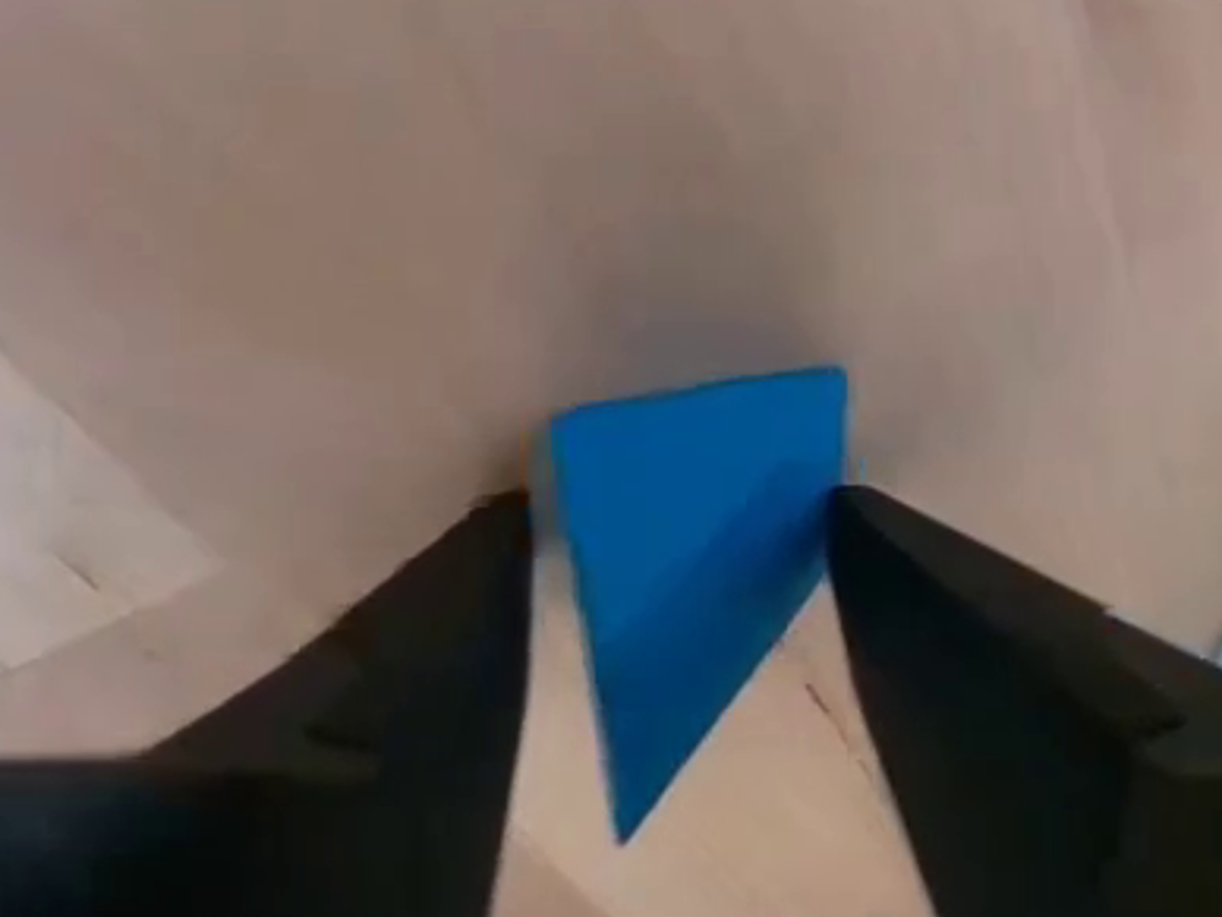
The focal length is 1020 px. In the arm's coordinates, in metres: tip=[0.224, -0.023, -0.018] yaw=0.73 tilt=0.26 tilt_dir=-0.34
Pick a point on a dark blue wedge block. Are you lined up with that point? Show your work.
Dark blue wedge block: pixel (691, 543)
Where the gripper would land: (690, 532)
Error right in the image ≈ -0.003 m
Error up in the image ≈ 0.010 m
Image right, in the arm's axes = (cos(yaw), sin(yaw)) = (cos(0.73), sin(0.73)) = (0.745, 0.667)
Image up, in the arm's axes = (-sin(yaw), cos(yaw)) = (-0.667, 0.745)
Move = error right × image right + error up × image up = -0.003 × (0.745, 0.667) + 0.010 × (-0.667, 0.745) = (-0.009, 0.005) m
New position = tip + move = (0.224, -0.023) + (-0.009, 0.005) = (0.215, -0.018) m
Distance to move = √((-0.009)² + 0.005²) = 0.010 m
Lined up (within 0.02 m)? 0.010 < 0.02, so yes
